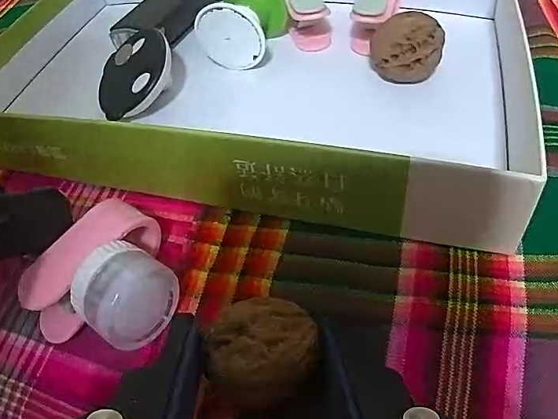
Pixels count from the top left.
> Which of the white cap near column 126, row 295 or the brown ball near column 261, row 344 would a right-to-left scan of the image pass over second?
The white cap
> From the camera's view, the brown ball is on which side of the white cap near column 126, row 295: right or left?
Right
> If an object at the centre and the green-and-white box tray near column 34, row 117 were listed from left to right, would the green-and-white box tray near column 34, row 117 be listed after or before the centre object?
Before
